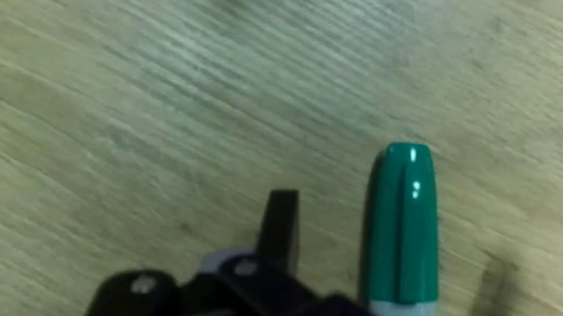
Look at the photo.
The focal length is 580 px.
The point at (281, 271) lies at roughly 116 millimeters from the camera.
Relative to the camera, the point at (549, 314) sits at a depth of 208 millimeters.
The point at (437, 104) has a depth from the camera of 211 millimeters.
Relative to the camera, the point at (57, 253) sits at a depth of 187 millimeters.
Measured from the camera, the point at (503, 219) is 210 millimeters away.
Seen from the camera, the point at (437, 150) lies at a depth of 209 millimeters.
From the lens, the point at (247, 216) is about 197 millimeters away.
